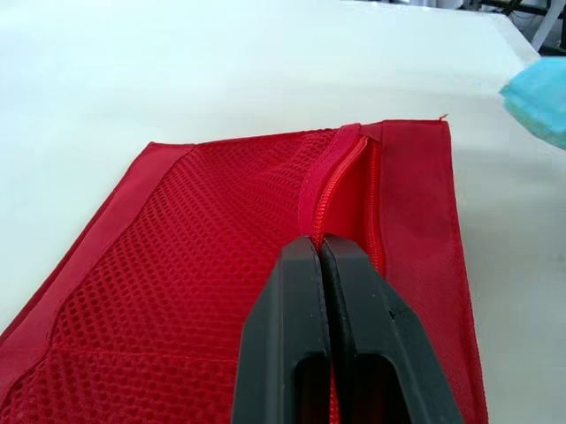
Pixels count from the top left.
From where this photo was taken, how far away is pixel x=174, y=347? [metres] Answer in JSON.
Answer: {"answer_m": 0.114}
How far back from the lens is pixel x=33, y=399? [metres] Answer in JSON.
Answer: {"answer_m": 0.110}
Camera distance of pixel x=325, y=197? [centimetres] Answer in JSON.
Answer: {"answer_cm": 11.3}
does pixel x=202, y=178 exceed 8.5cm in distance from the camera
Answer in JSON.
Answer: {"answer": true}
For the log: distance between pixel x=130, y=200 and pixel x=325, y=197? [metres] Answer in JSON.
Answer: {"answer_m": 0.118}
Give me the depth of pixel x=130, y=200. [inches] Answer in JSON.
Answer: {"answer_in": 7.2}
